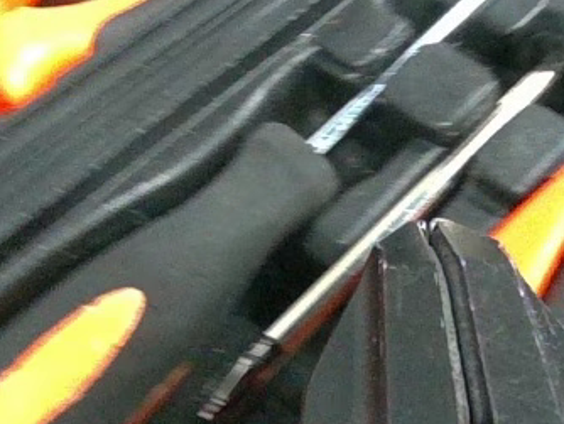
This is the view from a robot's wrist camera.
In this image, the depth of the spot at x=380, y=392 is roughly 6.1 cm.
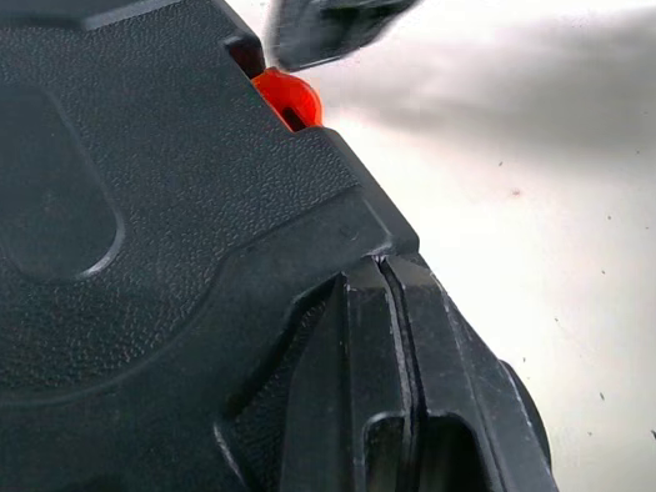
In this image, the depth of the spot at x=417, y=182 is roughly 17.5 cm.
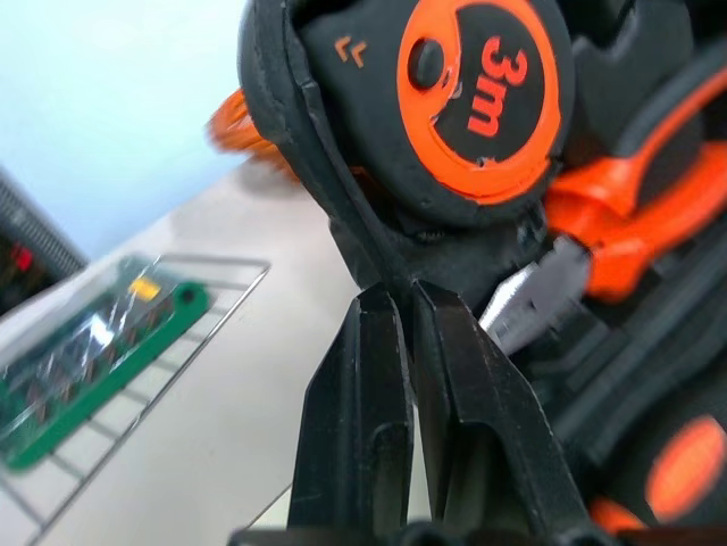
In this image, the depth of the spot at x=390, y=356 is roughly 6.9 cm.
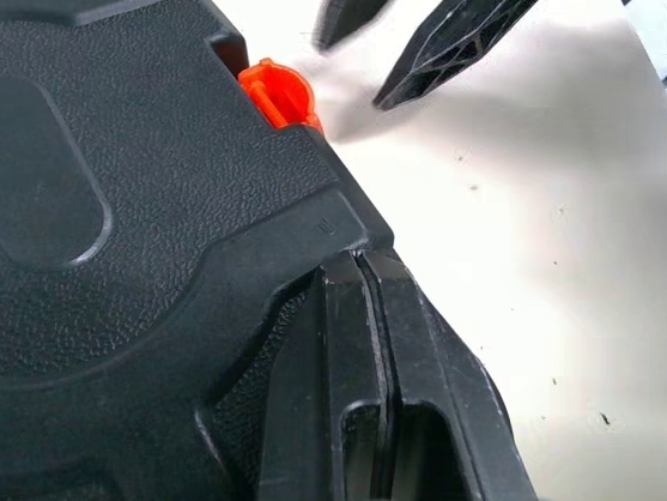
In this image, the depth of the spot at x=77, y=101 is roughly 10.7 cm.
